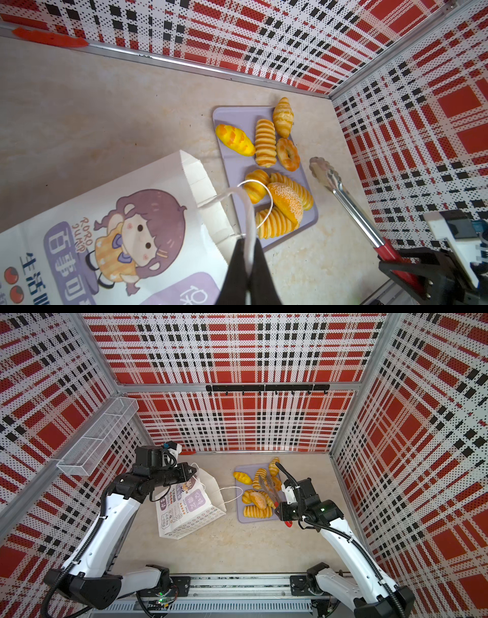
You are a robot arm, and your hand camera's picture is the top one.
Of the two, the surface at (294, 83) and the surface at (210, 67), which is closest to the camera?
The surface at (210, 67).
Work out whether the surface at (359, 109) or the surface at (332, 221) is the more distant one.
The surface at (359, 109).
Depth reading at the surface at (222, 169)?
Approx. 45.1 cm.
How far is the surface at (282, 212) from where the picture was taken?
Approx. 44.1 cm.
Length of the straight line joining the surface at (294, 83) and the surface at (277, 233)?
Approx. 58.2 cm.
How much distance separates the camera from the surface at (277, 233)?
Approx. 42.4 cm.
